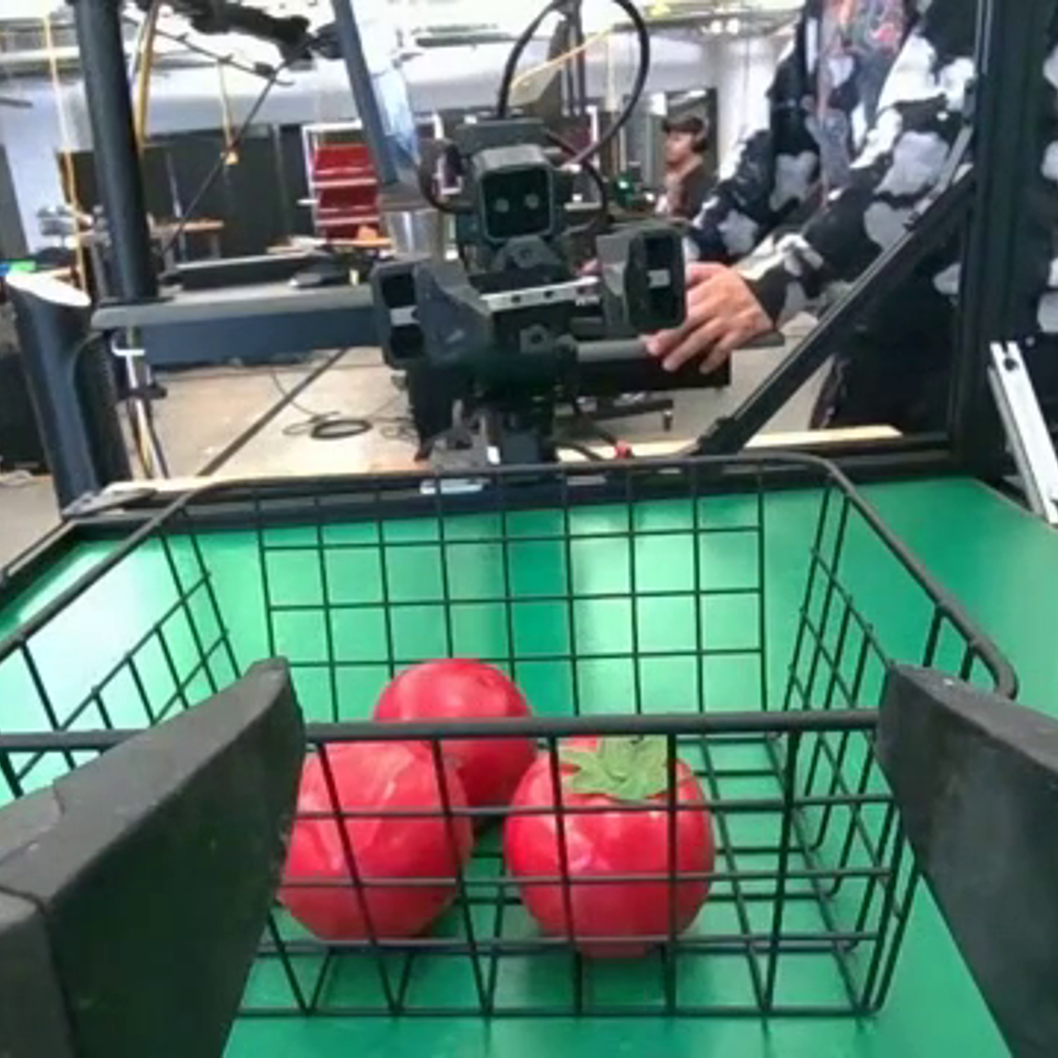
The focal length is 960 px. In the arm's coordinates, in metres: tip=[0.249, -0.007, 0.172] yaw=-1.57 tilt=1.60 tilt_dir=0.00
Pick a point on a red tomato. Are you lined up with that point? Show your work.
Red tomato: pixel (454, 689)
Where the gripper would land if it went straight down: below the picture
Error right in the picture: about -0.041 m
Error up in the picture: about 0.236 m
Picture right, in the arm's axes = (cos(yaw), sin(yaw)) = (cos(-1.57), sin(-1.57)) = (0.001, -1.000)
Picture up, in the arm's axes = (-sin(yaw), cos(yaw)) = (1.000, 0.001)
Move = error right * picture right + error up * picture up = -0.041 * (0.001, -1.000) + 0.236 * (1.000, 0.001) = (0.236, 0.041) m
Goal = tip + move = (0.249, -0.007) + (0.236, 0.041) = (0.485, 0.034) m
Distance to move = sqrt(0.236^2 + 0.041^2) = 0.240 m
Lined up (within 0.02 m)? 0.240 >= 0.02, so no
